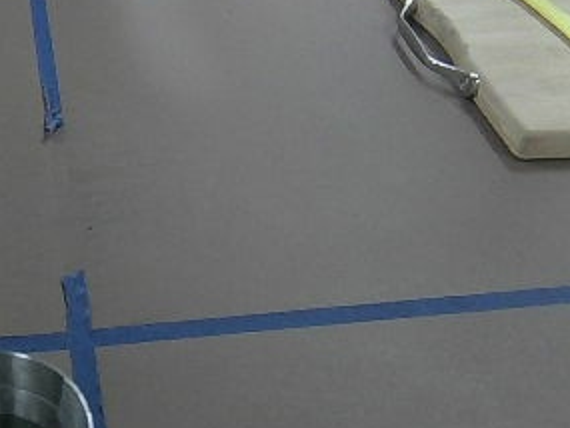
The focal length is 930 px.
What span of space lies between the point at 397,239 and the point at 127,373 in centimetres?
14.8

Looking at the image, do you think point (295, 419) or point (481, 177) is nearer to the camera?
point (295, 419)

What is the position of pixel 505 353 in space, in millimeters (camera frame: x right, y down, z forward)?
(86, 56, 381)

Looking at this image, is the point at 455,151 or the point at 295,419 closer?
the point at 295,419

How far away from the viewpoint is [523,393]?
36.4cm

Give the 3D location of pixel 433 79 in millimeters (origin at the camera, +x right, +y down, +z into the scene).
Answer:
(83, -76, 559)

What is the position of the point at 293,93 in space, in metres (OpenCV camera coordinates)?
(0.004, -0.067, 0.531)

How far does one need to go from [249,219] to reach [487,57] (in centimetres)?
18.9

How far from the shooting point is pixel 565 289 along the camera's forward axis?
0.417 metres

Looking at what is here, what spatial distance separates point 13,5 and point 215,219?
251 mm

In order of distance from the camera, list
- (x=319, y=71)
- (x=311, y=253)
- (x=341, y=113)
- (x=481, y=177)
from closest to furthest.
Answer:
1. (x=311, y=253)
2. (x=481, y=177)
3. (x=341, y=113)
4. (x=319, y=71)

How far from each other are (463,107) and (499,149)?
42 mm

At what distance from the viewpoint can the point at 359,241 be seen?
42.9cm

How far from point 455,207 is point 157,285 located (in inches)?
6.04

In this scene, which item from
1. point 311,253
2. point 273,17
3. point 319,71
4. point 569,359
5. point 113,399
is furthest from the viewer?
point 273,17

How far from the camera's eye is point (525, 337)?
0.390 m

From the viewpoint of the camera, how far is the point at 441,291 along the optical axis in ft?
1.336

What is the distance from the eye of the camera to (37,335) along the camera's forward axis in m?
0.358

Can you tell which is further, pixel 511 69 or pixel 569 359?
pixel 511 69

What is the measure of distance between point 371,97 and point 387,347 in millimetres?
199

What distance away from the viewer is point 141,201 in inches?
17.17

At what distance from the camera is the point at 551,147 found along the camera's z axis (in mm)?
492

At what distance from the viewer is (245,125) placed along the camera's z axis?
0.501 metres
